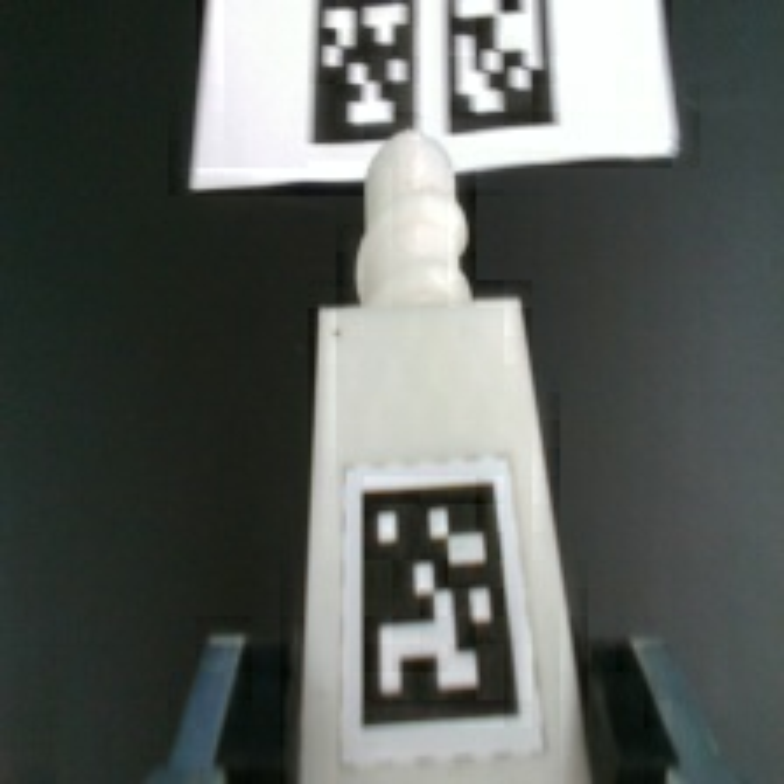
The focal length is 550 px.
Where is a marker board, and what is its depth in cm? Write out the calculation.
Position in the image: (264, 106)
Edge pixels: (197, 96), (673, 96)
Size in pixels = 673 - 197 = 476 px
Physical size ≈ 21.5 cm
Distance from the camera = focal length · physical size / size in pixels = 550 · 21.5 / 476 = 24.8 cm
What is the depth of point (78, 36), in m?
0.268
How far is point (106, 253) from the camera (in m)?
0.243
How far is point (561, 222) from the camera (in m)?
0.236
